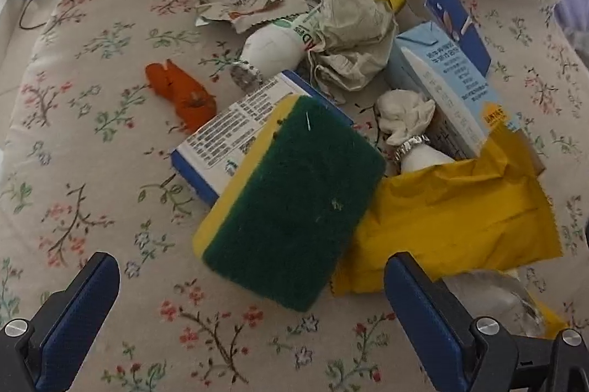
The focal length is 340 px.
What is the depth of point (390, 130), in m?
0.210
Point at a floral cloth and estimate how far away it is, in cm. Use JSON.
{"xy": [209, 374], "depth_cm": 15.6}
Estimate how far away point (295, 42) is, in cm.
21.9
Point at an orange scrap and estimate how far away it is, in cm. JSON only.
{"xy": [182, 93], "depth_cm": 22.3}
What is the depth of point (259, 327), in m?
0.168
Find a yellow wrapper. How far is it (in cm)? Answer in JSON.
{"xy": [458, 225], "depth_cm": 14.7}
